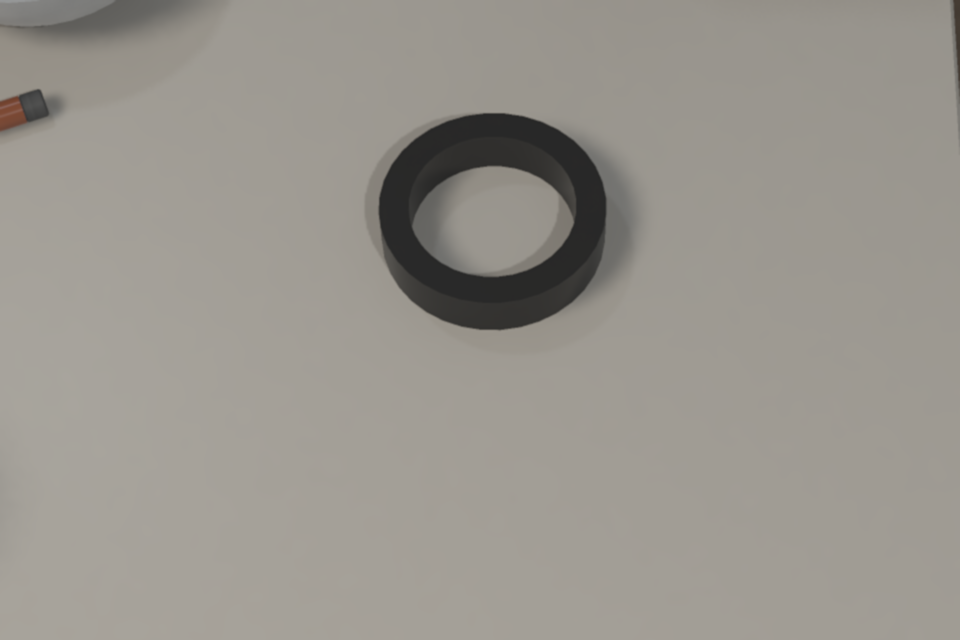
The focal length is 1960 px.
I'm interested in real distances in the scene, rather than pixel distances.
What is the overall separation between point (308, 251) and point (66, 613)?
0.200 meters

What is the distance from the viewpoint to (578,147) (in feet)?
2.961

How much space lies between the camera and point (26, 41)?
3.189 ft

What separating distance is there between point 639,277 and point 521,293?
63mm

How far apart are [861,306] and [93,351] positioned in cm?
34.6

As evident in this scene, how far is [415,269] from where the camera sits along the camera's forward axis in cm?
87.1

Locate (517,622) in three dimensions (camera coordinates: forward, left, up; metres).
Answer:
(0.811, -0.016, -0.125)

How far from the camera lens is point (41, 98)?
93.7 cm

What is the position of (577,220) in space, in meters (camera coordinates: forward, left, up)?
(0.882, -0.044, 0.045)

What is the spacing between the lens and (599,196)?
88.8 cm

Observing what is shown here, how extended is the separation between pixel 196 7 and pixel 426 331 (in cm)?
22.2

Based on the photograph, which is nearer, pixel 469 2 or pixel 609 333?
pixel 609 333

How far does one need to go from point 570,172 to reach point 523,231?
3.6cm

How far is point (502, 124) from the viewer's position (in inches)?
35.83

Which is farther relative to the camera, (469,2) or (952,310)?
(469,2)

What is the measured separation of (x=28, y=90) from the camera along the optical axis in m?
0.956

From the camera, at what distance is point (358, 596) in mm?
819

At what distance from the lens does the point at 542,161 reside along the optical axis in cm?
91.0

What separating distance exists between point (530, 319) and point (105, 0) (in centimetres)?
26.0

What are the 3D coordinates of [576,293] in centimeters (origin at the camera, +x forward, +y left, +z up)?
(88.6, -4.4, 1.2)
